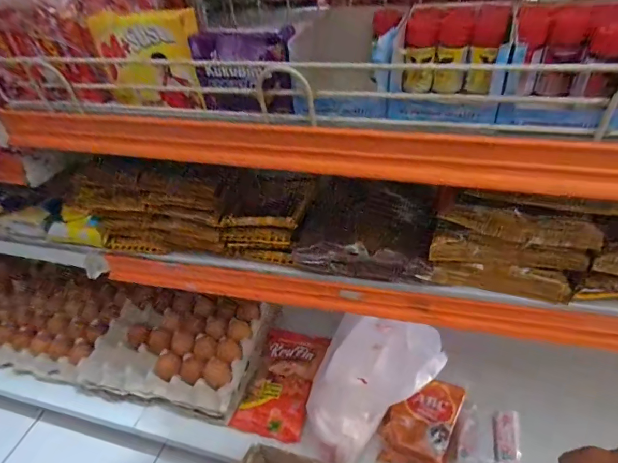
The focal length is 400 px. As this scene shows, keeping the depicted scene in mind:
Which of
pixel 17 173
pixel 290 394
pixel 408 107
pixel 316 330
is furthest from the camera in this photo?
pixel 316 330

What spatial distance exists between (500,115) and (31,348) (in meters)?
0.911

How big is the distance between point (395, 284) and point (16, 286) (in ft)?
2.924

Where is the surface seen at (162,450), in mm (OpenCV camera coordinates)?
(-278, 419, 722)

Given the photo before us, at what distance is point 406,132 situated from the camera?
32.6 cm

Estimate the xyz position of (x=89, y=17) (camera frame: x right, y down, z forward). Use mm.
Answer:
(-193, -186, 385)

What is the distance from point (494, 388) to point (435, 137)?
18.16 inches

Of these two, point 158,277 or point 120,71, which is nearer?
point 120,71

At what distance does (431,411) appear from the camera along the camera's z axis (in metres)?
0.589

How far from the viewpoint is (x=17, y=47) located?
408 mm

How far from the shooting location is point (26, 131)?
0.476 m

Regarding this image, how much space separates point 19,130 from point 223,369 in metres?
0.435

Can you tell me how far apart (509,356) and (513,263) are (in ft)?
0.995

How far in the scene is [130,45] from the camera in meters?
0.366

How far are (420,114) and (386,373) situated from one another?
41.0 cm

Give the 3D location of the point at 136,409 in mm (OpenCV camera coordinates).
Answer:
(-306, 319, 684)

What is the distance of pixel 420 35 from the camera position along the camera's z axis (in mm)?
336

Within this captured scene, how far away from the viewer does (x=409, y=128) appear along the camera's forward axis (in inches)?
12.69

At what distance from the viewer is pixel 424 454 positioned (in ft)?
1.812

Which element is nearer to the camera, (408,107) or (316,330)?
(408,107)

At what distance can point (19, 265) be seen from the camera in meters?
0.913

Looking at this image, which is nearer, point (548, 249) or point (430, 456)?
point (548, 249)

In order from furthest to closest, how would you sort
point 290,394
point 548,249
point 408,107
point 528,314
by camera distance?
point 290,394 > point 528,314 > point 548,249 > point 408,107
